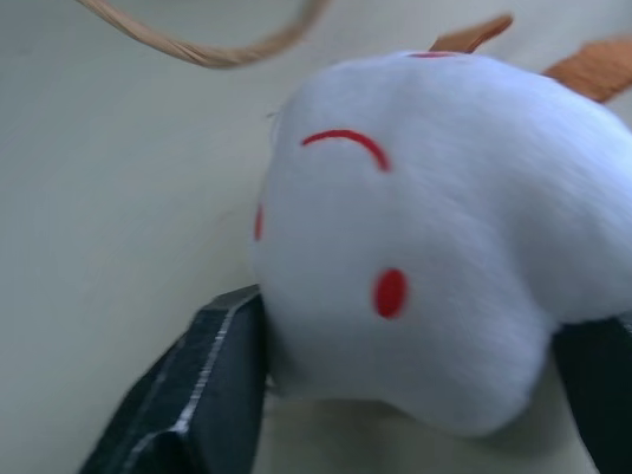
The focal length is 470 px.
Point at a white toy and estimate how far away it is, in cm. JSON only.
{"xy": [461, 219], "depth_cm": 7.2}
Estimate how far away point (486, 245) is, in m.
0.071
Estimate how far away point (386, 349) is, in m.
0.076
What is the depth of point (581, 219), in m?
0.067
